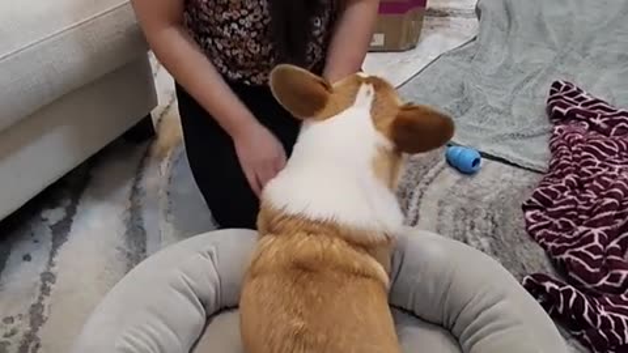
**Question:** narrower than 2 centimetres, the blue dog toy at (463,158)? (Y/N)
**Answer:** N.

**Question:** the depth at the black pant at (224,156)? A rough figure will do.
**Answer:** 2.44 metres.

